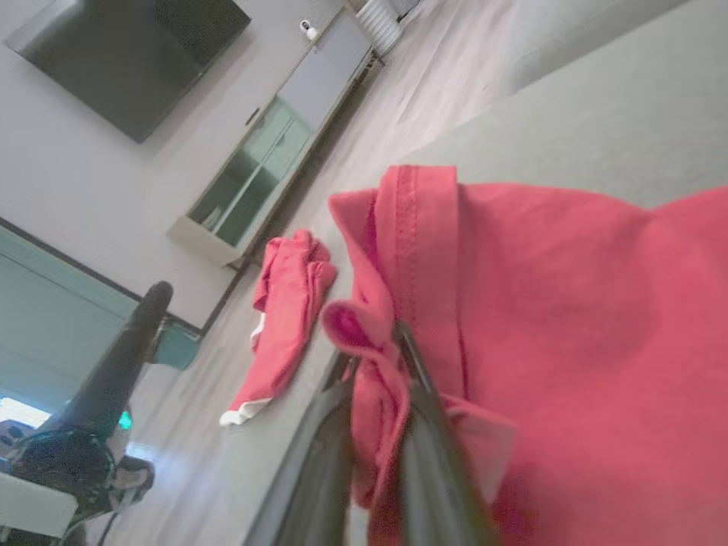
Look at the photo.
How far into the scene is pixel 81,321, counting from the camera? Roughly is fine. The depth is 7 feet.
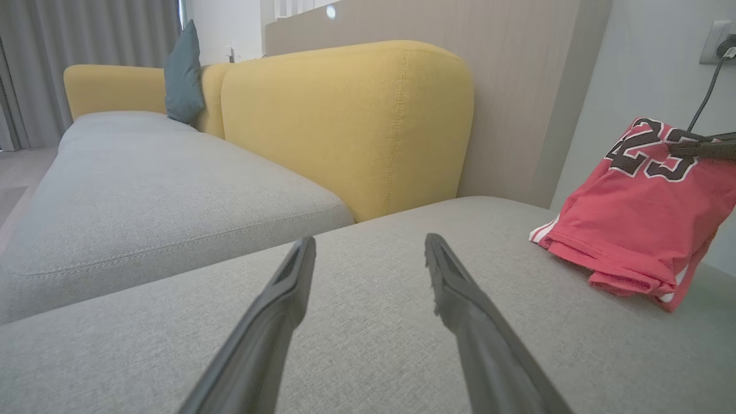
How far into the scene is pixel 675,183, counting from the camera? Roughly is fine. The depth is 1 foot.
